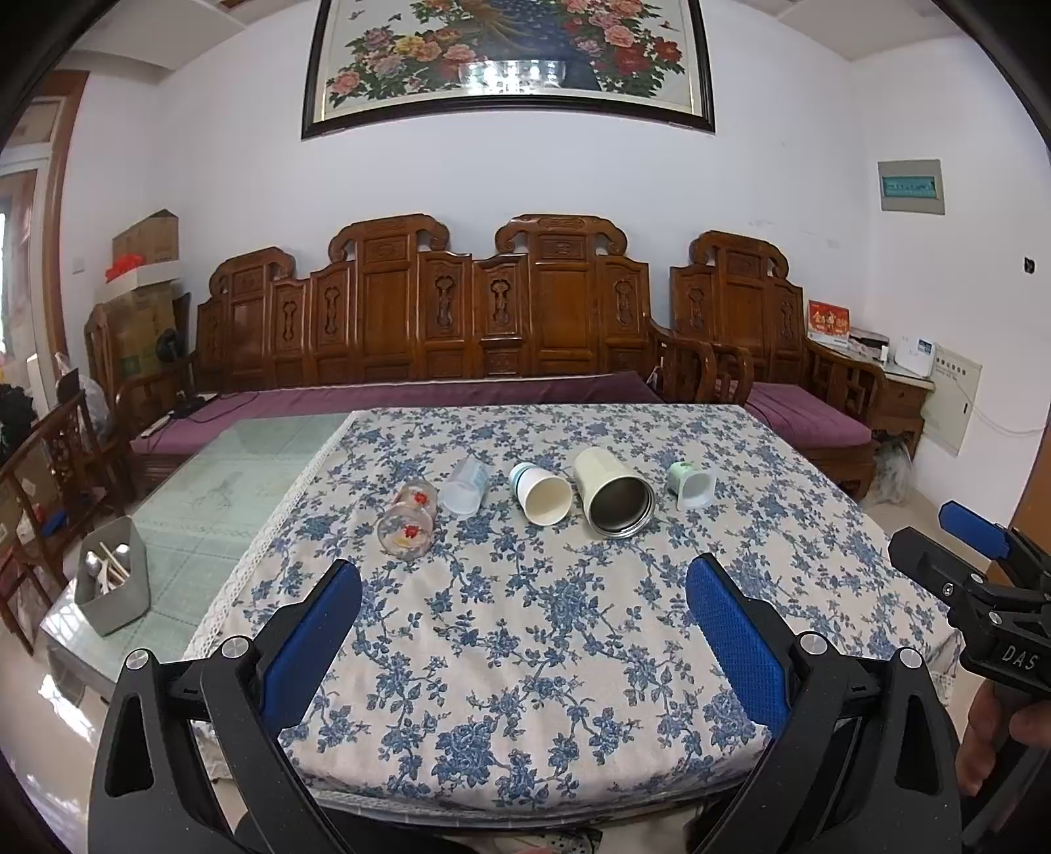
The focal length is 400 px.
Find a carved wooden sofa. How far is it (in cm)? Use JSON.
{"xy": [427, 330], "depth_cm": 151.3}
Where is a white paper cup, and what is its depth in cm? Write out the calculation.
Location: (541, 493)
Endpoints: (527, 519), (549, 471)
Apparent size = sqrt((549 - 527)^2 + (519 - 471)^2) = 53 px
Physical size: about 7.1 cm
Distance from the camera = focal length * physical size / apparent size = 400 * 7.1 / 53 = 53.6 cm
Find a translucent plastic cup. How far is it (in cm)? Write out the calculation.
Location: (465, 487)
Endpoints: (449, 511), (483, 464)
Apparent size = sqrt((483 - 449)^2 + (511 - 464)^2) = 58 px
Physical size: about 8.3 cm
Distance from the camera = focal length * physical size / apparent size = 400 * 8.3 / 58 = 57.2 cm
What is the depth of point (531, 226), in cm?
141.7
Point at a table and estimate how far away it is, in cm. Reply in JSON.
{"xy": [223, 499], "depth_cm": 57.3}
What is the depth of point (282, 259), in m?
1.411
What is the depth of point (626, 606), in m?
0.406
